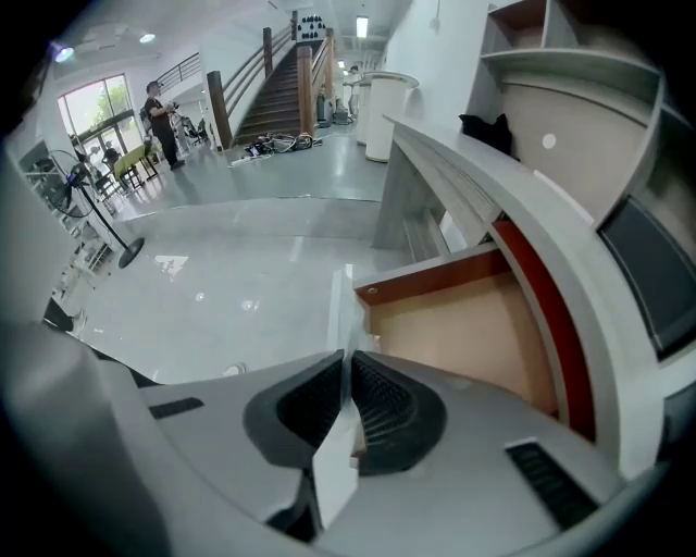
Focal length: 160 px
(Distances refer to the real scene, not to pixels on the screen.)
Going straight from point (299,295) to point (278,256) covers 31 centimeters.
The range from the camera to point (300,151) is 157 centimeters.
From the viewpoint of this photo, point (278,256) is 95 centimeters away.
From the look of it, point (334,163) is 129 centimeters from the camera.
